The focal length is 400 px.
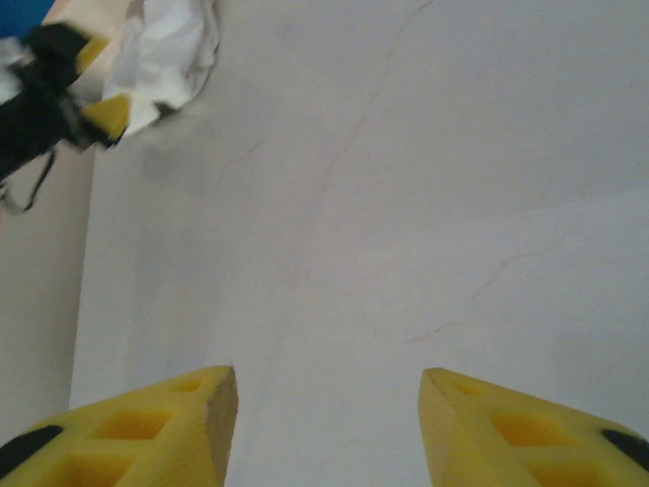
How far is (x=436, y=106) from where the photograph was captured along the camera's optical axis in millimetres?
287

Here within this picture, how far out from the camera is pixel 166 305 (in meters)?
0.48

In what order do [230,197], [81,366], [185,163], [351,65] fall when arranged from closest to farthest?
[351,65] < [230,197] < [185,163] < [81,366]

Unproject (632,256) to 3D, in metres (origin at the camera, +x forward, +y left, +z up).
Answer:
(0.201, -0.158, -0.006)

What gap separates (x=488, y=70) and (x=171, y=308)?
1.344 feet

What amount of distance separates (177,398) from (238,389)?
326 mm

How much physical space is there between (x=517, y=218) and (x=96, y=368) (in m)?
0.61

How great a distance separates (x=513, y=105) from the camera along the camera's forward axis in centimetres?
25.2

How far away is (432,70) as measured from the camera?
294 mm

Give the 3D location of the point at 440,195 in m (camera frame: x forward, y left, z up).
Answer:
(0.275, -0.081, 0.033)

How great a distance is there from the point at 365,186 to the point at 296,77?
0.501 ft

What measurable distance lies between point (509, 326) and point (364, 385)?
0.11 m

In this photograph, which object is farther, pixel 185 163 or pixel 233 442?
pixel 185 163

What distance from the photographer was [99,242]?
0.65 meters

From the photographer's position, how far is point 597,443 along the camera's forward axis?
61mm

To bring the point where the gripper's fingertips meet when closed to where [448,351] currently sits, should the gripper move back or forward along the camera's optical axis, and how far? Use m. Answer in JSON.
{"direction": "forward", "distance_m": 0.160}

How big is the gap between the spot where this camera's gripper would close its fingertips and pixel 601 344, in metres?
0.18

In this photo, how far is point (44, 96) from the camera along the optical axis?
0.40m

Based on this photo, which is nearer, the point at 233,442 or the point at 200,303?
the point at 233,442

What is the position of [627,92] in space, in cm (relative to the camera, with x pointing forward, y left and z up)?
(21.3, -16.5, 8.1)

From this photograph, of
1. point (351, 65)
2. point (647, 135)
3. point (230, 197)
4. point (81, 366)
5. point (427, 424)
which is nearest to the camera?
point (427, 424)

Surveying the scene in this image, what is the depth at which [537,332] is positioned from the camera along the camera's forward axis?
0.732 ft

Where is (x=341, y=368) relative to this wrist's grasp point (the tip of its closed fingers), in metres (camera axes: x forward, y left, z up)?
(0.212, -0.013, -0.063)

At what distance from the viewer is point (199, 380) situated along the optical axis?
83mm

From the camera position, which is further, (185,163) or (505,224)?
(185,163)

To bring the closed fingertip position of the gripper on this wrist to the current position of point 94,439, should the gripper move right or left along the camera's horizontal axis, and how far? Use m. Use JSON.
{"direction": "left", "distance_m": 0.037}

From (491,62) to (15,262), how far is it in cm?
76.1
